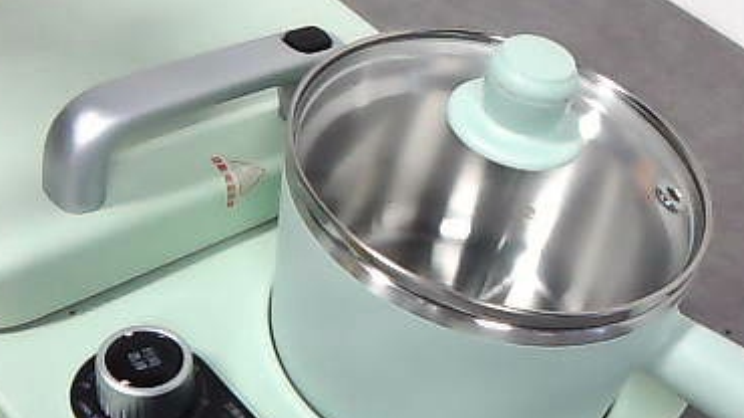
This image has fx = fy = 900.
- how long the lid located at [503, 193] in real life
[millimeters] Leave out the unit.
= 149
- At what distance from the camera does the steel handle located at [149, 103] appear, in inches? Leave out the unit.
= 13.1
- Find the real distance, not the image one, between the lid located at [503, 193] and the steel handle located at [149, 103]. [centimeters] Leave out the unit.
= 13.4
